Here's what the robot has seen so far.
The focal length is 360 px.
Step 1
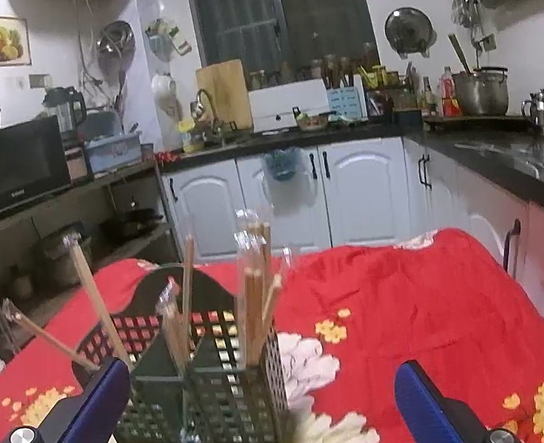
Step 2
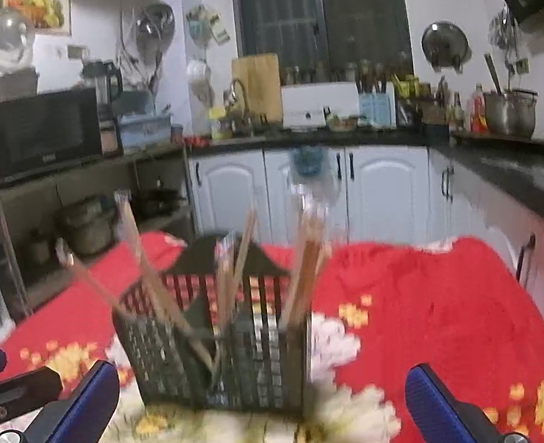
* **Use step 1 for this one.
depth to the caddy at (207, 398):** 0.247 meters.
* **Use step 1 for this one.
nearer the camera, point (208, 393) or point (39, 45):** Point (208, 393).
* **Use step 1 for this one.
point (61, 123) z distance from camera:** 1.249 meters.
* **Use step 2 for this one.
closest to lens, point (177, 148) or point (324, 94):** Point (177, 148).
